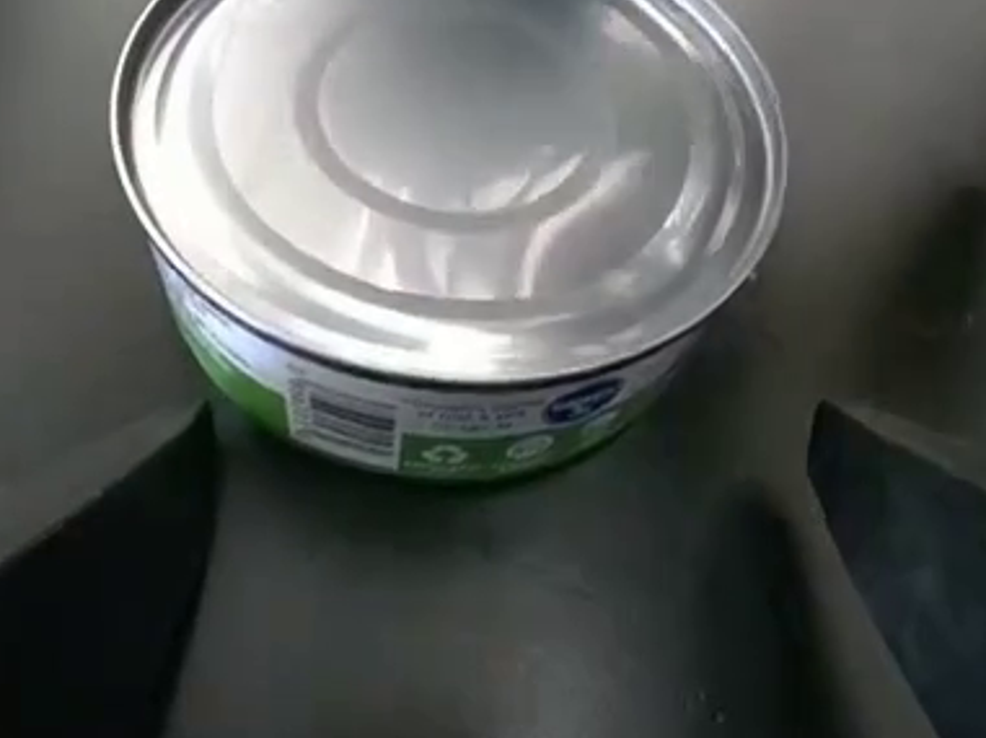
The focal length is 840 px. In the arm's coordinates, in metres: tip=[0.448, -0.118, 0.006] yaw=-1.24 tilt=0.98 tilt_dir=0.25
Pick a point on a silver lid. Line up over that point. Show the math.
Silver lid: at (449, 135)
Where the gripper would land: (519, 433)
Gap right in the image ≈ -0.013 m
Gap up in the image ≈ 0.026 m
Image right, in the arm's axes = (cos(yaw), sin(yaw)) = (cos(-1.24), sin(-1.24)) = (0.325, -0.946)
Image up, in the arm's axes = (-sin(yaw), cos(yaw)) = (0.946, 0.325)
Move = gap right × image right + gap up × image up = -0.013 × (0.325, -0.946) + 0.026 × (0.946, 0.325) = (0.020, 0.021) m
Goal = tip + move = (0.448, -0.118) + (0.020, 0.021) = (0.468, -0.097) m
Length of the move = √(0.020² + 0.021²) = 0.029 m
Lined up already (within 0.02 m)? 0.029 ≥ 0.02, so no
